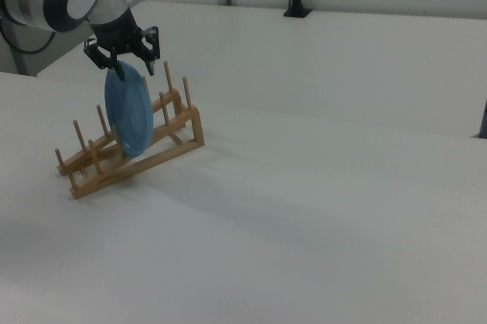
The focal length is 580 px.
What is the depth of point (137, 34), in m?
1.032
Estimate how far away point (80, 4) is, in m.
0.848
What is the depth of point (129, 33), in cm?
100.9
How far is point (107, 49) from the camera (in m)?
1.055
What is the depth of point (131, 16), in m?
1.008
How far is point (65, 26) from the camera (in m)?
0.852
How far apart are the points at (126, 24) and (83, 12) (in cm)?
14.0
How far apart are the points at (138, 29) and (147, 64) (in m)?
0.078
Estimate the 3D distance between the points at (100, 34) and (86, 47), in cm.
6.8
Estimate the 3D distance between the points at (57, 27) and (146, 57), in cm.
25.3
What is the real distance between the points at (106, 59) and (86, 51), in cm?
5.2
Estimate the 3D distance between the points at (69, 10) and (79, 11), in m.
0.019
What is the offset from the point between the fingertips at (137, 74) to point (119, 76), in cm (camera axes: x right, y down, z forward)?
-3.3, 0.5, -1.5
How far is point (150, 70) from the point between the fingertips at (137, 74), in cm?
3.7
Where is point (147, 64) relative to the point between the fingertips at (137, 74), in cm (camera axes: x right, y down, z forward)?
2.3, -1.4, -3.6
